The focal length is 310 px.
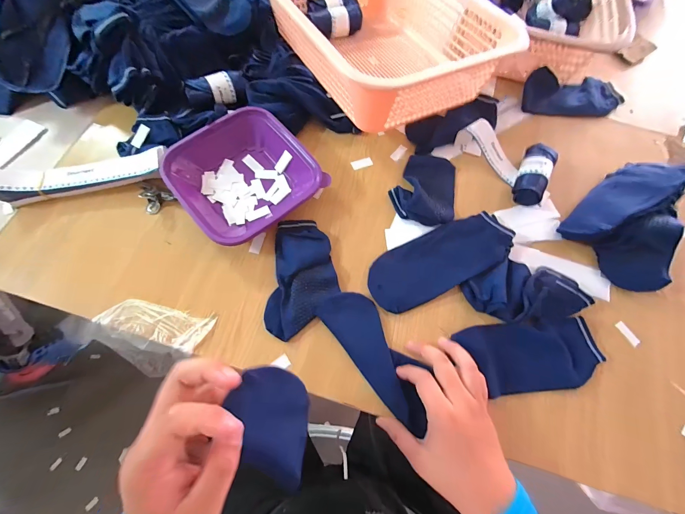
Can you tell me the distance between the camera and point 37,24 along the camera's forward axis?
0.46 metres

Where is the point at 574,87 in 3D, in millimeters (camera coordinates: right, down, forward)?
(437, -319, 576)

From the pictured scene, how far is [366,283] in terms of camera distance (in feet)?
1.38

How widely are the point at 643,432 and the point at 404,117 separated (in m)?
0.51

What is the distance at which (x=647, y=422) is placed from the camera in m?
0.38

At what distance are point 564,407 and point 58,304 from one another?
66.9 cm

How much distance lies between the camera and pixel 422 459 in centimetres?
32.2

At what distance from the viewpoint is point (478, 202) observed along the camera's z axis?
1.592 ft

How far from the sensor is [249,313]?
15.93 inches

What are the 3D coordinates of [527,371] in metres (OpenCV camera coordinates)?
(0.234, 0.145, 0.388)

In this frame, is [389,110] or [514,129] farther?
[514,129]

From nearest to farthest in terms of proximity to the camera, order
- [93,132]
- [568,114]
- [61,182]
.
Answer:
[61,182] → [93,132] → [568,114]

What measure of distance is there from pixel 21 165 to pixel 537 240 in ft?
2.60

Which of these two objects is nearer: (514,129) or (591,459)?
(591,459)

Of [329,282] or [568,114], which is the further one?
[568,114]

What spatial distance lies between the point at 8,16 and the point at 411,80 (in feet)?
1.94

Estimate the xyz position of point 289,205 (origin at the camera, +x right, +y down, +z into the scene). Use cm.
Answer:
(-7.8, -7.6, 45.5)

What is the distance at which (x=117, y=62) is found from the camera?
0.44m

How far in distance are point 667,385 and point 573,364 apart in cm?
13.1

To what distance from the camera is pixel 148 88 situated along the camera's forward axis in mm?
451

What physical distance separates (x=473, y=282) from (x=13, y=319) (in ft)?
3.90

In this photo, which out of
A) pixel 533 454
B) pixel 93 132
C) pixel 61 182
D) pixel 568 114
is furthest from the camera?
pixel 568 114

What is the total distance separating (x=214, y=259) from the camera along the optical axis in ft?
1.43
